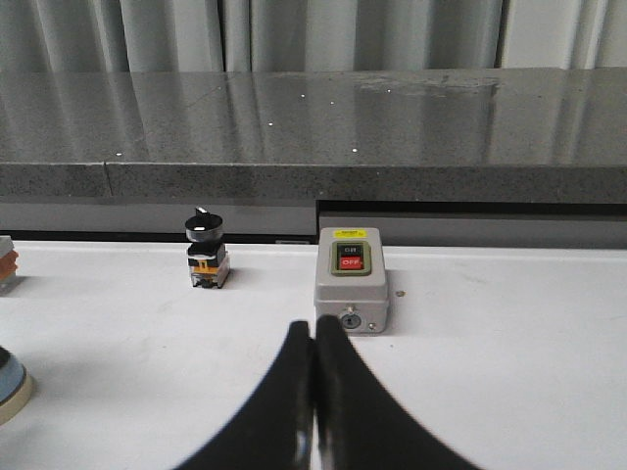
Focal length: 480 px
[request] How much more distant than the spot at pixel [156, 368] is the spot at pixel [33, 212], in cm?
[reply] 18.8 centimetres
[request] the depth at the spot at pixel [372, 361], in cm?
[reply] 36.9 centimetres
[request] Quick one: depth of the spot at pixel [363, 249], in cm?
[reply] 42.0 centimetres
[request] i need the depth for the spot at pixel [227, 313]
(Unit: cm)
[reply] 43.0 centimetres
[request] I'd like to know the distance between the spot at pixel [372, 361] and the spot at pixel [211, 357]. (Unit: cm)
[reply] 12.6 centimetres
[request] Distance from the spot at pixel [227, 313] to the spot at pixel [156, 368], in cm?
[reply] 8.0 centimetres
